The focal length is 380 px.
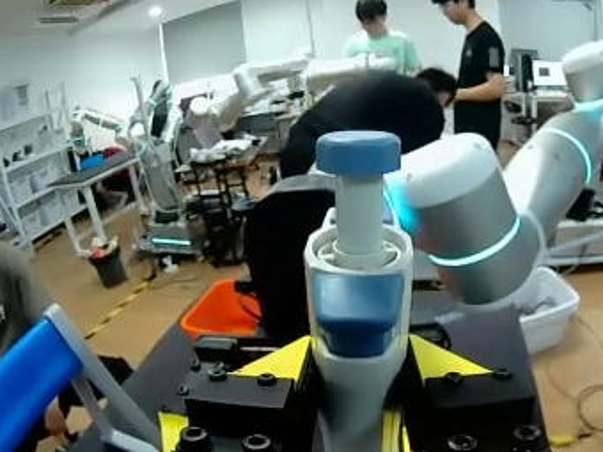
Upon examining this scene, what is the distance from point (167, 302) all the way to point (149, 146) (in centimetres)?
128.7

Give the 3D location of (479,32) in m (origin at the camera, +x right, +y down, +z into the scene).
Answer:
(0.837, -0.932, 1.490)

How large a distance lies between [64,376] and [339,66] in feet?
5.835

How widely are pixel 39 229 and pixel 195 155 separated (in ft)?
9.508

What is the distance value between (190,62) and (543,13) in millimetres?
5493

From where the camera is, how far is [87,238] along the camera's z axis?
3.629m

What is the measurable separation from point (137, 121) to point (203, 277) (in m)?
1.670

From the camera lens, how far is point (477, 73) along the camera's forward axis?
5.077ft

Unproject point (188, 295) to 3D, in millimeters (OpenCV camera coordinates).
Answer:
(-739, 453, 2357)

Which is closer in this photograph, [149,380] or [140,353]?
[149,380]

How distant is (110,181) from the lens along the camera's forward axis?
4417mm

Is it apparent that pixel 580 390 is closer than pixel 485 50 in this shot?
Yes

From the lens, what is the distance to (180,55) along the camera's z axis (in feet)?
18.751

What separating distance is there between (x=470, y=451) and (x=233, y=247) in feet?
9.269

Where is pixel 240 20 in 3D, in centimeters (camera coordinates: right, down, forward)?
(-103.7, -311.9, 513.3)

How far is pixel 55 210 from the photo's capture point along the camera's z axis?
13.031ft

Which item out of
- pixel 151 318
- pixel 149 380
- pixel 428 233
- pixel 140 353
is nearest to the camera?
pixel 428 233

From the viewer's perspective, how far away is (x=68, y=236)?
3.792 metres

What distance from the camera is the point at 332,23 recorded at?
464.1 cm

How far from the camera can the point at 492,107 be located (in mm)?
1610

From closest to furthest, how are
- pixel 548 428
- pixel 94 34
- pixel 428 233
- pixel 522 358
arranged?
pixel 428 233, pixel 522 358, pixel 548 428, pixel 94 34

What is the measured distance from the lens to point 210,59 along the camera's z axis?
5569 millimetres

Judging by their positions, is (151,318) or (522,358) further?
(151,318)
